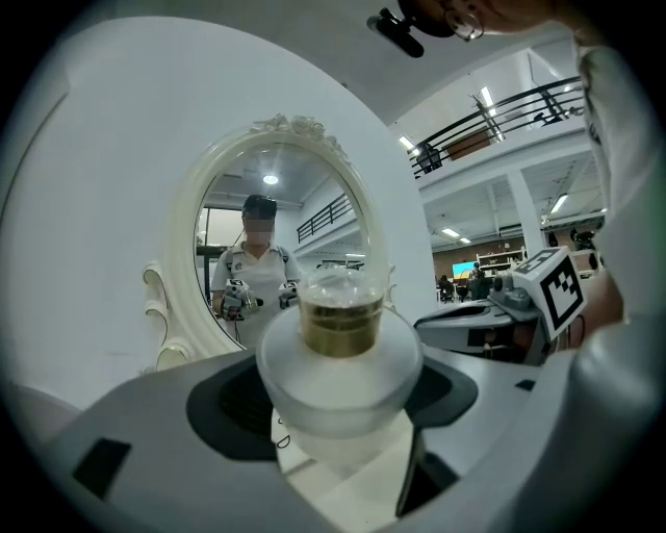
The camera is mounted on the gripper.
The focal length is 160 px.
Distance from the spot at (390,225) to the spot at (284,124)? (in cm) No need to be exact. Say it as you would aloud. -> Forty-six centimetres
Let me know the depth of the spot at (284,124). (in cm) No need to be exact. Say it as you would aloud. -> Thirty centimetres
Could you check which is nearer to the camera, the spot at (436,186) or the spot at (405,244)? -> The spot at (405,244)
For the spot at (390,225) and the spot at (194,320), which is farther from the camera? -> The spot at (390,225)
